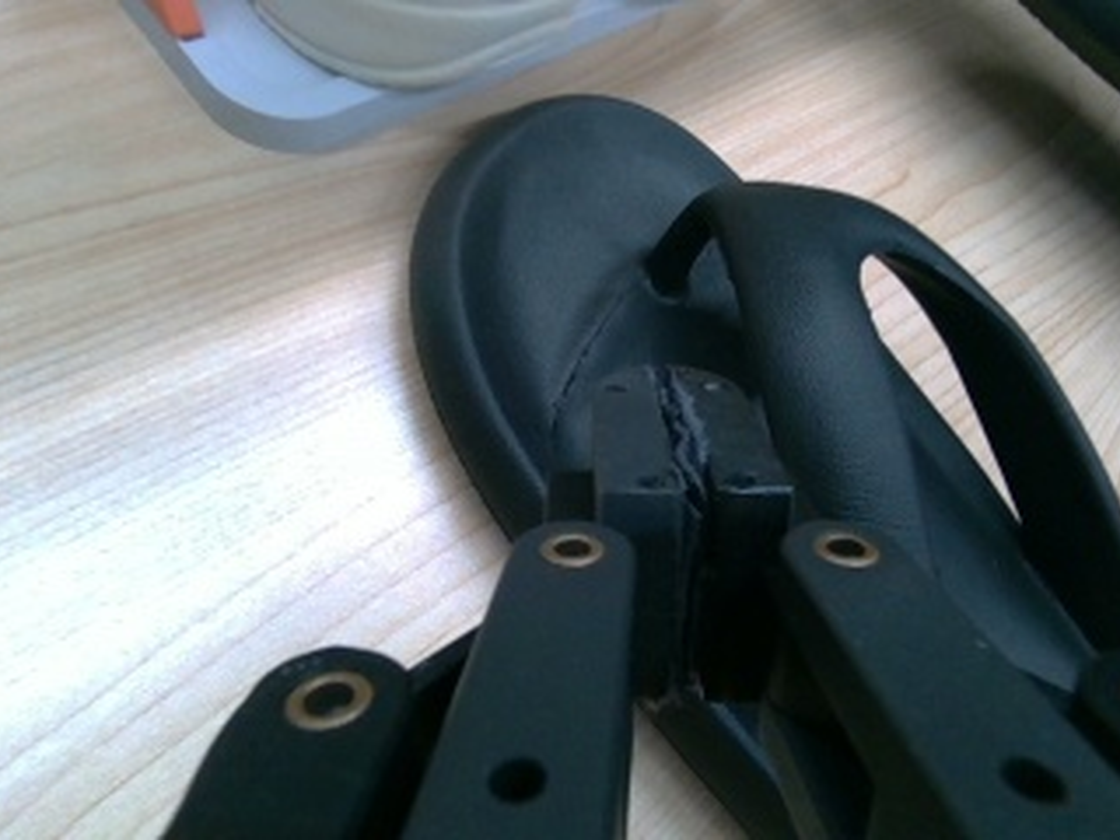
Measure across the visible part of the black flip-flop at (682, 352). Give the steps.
True span ≈ 16.5 cm
Endpoints: (415, 275), (1105, 474)
Span in pixels = √((1105 − 415)² + (474 − 275)²) = 718 px
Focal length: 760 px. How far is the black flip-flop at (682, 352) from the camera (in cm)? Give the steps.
Depth = focal length × true span / span in pixels = 760 × 16.5 / 718 = 17.5 cm
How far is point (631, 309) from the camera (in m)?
0.186
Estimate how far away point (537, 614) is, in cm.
6.6
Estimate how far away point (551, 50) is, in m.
0.225
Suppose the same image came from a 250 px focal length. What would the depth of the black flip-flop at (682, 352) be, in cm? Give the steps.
Depth = focal length × true span / span in pixels = 250 × 16.5 / 718 = 5.7 cm
